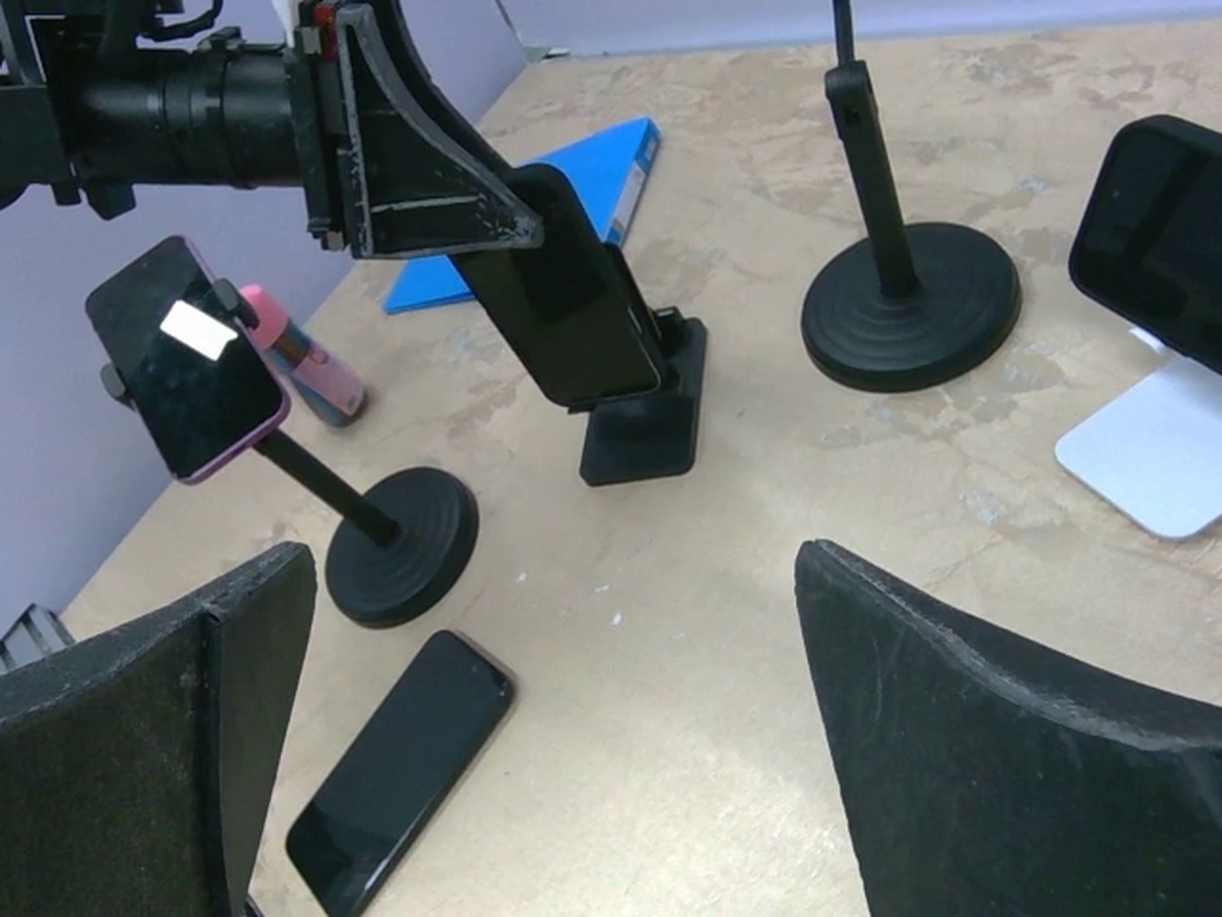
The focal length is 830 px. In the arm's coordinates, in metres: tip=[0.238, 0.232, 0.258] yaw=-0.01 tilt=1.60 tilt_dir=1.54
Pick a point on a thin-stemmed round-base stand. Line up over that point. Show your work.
Thin-stemmed round-base stand: at (888, 342)
Spot straight below the gripper: (866, 881)
Offset right in the picture: about 0.076 m
Offset up in the picture: about 0.245 m
Picture right, in the arm's axes = (cos(yaw), sin(yaw)) = (cos(-0.01), sin(-0.01)) = (1.000, -0.010)
Picture up, in the arm's axes = (-sin(yaw), cos(yaw)) = (0.010, 1.000)
Move = offset right * picture right + offset up * picture up = 0.076 * (1.000, -0.010) + 0.245 * (0.010, 1.000) = (0.078, 0.244) m
Target = tip + move = (0.238, 0.232) + (0.078, 0.244) = (0.316, 0.476) m
Distance to move = sqrt(0.078^2 + 0.244^2) = 0.256 m
Lined up already (within 0.02 m)? 0.256 >= 0.02, so no
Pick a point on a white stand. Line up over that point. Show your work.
White stand: at (1186, 444)
Spot straight below the gripper: (866, 881)
Offset right in the picture: about 0.170 m
Offset up in the picture: about 0.144 m
Picture right, in the arm's axes = (cos(yaw), sin(yaw)) = (cos(-0.01), sin(-0.01)) = (1.000, -0.010)
Picture up, in the arm's axes = (-sin(yaw), cos(yaw)) = (0.010, 1.000)
Move = offset right * picture right + offset up * picture up = 0.170 * (1.000, -0.010) + 0.144 * (0.010, 1.000) = (0.171, 0.142) m
Target = tip + move = (0.238, 0.232) + (0.171, 0.142) = (0.409, 0.374) m
Distance to move = sqrt(0.171^2 + 0.142^2) = 0.222 m
Lined up already (within 0.02 m)? 0.222 >= 0.02, so no
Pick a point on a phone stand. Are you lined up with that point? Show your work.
Phone stand: at (409, 526)
Spot straight below the gripper: (866, 881)
Offset right in the picture: about -0.225 m
Offset up in the picture: about 0.231 m
Picture right, in the arm's axes = (cos(yaw), sin(yaw)) = (cos(-0.01), sin(-0.01)) = (1.000, -0.010)
Picture up, in the arm's axes = (-sin(yaw), cos(yaw)) = (0.010, 1.000)
Move = offset right * picture right + offset up * picture up = -0.225 * (1.000, -0.010) + 0.231 * (0.010, 1.000) = (-0.223, 0.233) m
Target = tip + move = (0.238, 0.232) + (-0.223, 0.233) = (0.015, 0.465) m
Distance to move = sqrt((-0.223)^2 + 0.233^2) = 0.323 m
Lined up (within 0.02 m)? 0.323 >= 0.02, so no
